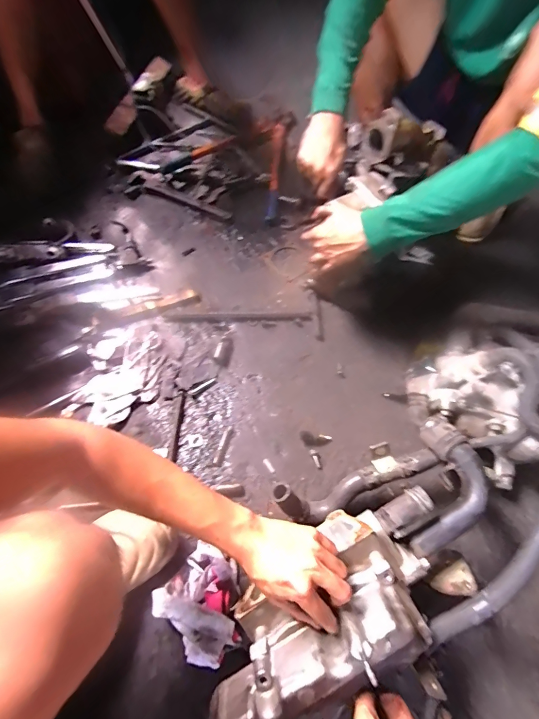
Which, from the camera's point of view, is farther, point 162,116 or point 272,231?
point 162,116

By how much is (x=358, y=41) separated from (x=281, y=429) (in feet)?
2.414

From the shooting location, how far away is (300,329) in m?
0.811

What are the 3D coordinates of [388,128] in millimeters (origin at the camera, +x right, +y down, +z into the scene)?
(192, -373, 572)

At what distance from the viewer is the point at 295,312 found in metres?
0.836

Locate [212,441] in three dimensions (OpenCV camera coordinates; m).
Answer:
(-0.107, 0.154, 0.666)

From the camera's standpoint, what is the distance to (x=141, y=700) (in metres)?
0.478

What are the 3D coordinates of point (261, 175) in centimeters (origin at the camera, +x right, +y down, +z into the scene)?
(-2.3, -55.6, 106.9)

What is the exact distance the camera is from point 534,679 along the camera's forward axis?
0.516 m

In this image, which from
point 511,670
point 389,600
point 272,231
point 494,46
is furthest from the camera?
point 272,231

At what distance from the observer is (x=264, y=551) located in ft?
1.291

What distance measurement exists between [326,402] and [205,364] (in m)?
0.262

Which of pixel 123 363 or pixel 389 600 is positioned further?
pixel 123 363

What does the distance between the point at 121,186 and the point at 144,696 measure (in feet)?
3.687

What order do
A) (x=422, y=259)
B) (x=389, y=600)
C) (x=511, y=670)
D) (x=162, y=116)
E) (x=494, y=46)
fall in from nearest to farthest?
(x=389, y=600) → (x=511, y=670) → (x=494, y=46) → (x=422, y=259) → (x=162, y=116)

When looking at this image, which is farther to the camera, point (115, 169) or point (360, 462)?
point (115, 169)

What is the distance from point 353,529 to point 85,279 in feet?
2.478

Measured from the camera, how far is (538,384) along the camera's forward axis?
535 millimetres

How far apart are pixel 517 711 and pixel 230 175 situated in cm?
128.9

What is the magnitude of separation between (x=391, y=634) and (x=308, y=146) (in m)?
0.734

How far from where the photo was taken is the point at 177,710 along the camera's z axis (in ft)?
1.577

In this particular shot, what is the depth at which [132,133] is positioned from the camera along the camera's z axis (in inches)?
44.92

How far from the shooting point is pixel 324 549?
1.311 feet
